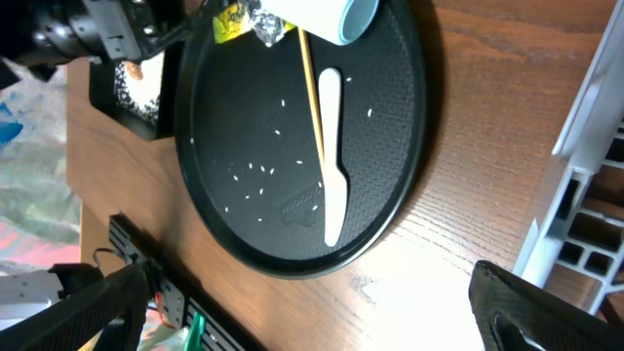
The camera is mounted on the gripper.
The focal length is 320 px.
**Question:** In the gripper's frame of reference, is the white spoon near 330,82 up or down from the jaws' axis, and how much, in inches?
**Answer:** In the tool frame, the vertical correction needed to align with the white spoon near 330,82 is 1.0 inches up.

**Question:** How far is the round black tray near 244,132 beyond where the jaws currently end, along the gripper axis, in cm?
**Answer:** Approx. 30.5 centimetres.

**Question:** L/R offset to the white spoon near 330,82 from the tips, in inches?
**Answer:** It's 0.7 inches to the right.

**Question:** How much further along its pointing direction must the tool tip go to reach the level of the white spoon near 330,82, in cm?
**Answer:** 24.1 centimetres in the pointing direction.

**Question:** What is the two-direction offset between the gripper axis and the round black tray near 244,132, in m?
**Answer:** Shift 0.082 metres to the left and 0.044 metres down.

